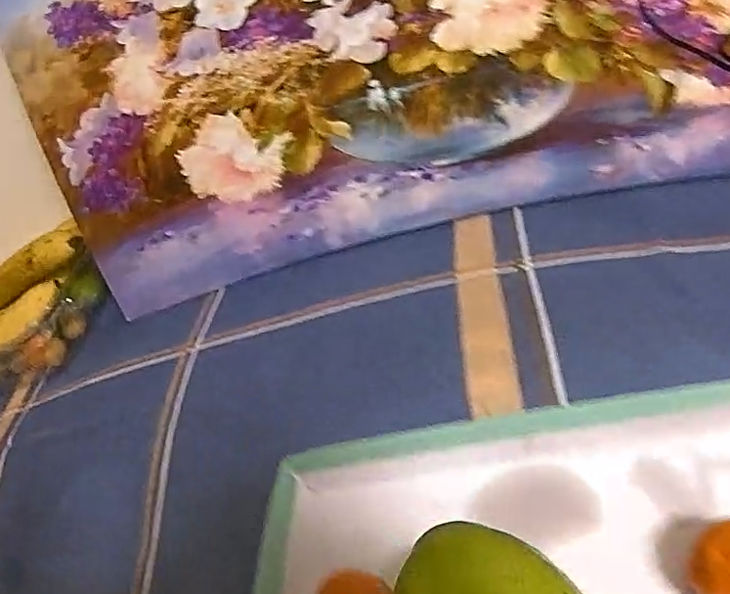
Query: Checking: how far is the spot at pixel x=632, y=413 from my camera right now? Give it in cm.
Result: 24.1 centimetres.
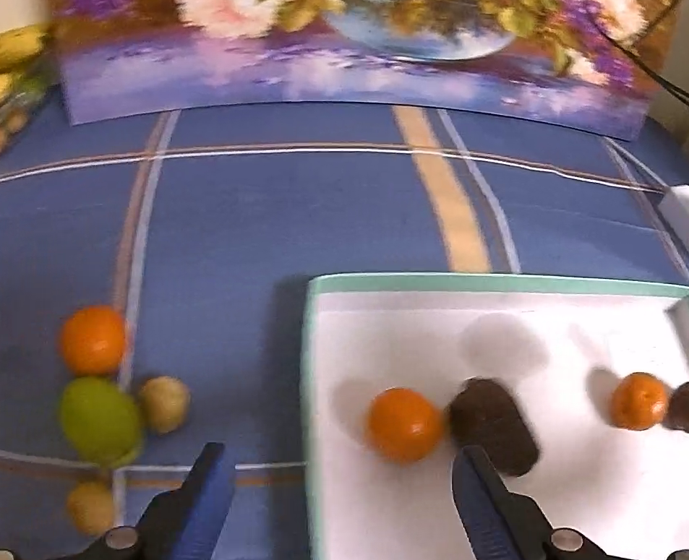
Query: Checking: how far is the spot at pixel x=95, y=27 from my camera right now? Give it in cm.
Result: 28.0 centimetres.
